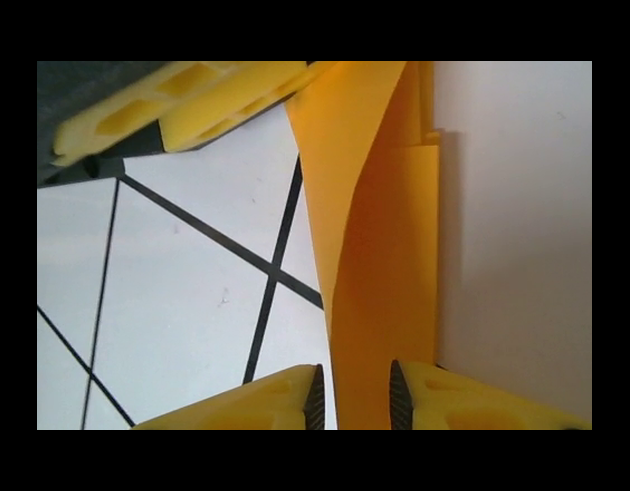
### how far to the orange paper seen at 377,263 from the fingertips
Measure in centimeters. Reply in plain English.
Something like 2.8 centimeters.

